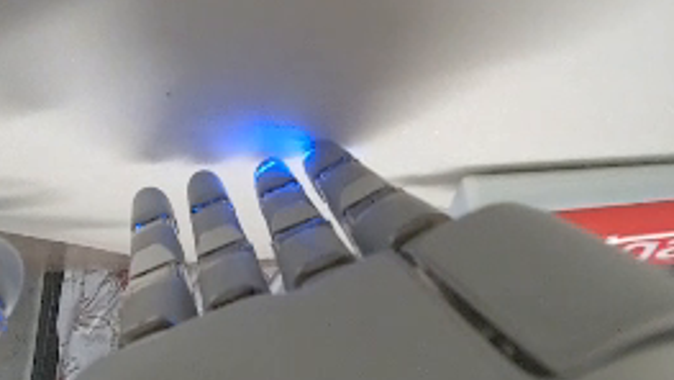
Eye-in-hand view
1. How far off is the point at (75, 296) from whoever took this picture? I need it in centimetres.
Roughly 94.3 centimetres.
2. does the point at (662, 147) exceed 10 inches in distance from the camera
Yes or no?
no
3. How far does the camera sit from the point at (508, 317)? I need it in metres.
The point at (508, 317) sits about 0.067 metres away.
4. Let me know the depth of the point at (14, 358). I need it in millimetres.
974 millimetres from the camera.
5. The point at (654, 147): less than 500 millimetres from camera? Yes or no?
yes
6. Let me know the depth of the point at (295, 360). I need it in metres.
0.066 metres.
